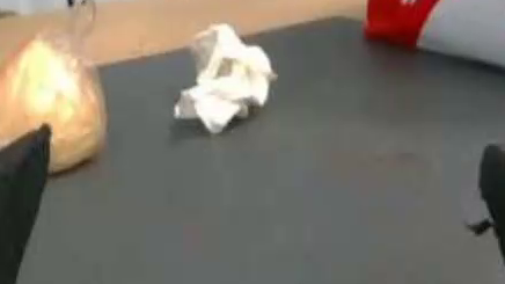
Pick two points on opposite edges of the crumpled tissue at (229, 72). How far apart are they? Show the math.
True span ≈ 6.7 cm
Edges: (206, 130), (242, 40)
Apparent span = sqrt((242 - 206)^2 + (130 - 40)^2) = 97 px
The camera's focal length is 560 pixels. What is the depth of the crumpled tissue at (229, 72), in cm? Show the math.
Distance = focal length * true span / apparent span = 560 * 6.7 / 97 = 38.7 cm
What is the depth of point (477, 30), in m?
0.454
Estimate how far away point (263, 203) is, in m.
0.306
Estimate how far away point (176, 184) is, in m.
0.326
